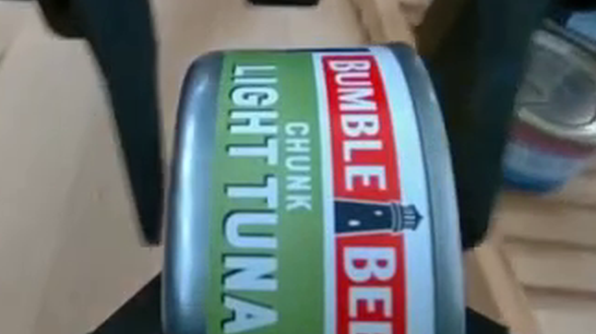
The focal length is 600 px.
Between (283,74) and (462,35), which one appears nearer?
(283,74)

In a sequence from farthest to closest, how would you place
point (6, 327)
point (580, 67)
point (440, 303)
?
point (580, 67)
point (6, 327)
point (440, 303)

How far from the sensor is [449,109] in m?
0.139

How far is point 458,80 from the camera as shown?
0.138m

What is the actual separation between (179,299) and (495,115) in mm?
83

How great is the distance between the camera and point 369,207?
8.3 centimetres

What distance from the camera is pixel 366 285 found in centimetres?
7.8

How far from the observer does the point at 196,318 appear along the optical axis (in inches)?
3.04

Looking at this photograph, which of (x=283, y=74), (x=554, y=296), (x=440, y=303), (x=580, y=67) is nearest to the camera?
(x=440, y=303)

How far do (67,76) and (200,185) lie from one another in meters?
0.220

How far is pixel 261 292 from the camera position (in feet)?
0.256

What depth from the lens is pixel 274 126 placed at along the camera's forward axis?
0.091 m

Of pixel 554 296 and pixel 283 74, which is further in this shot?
pixel 554 296

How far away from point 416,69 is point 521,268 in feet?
0.726

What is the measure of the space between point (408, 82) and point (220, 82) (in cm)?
2.9

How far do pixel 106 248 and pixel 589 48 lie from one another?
0.283 m

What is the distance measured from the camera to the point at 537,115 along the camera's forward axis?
0.306m

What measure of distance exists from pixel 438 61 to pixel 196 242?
0.296ft

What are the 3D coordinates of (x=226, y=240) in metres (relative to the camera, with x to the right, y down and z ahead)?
(-0.010, 0.010, 0.081)

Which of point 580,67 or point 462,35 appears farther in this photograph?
point 580,67

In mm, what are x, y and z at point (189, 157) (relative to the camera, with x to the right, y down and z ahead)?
(-16, -1, 88)

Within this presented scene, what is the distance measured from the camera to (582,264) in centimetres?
31.1

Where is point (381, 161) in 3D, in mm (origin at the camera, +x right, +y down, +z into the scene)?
(11, -1, 87)
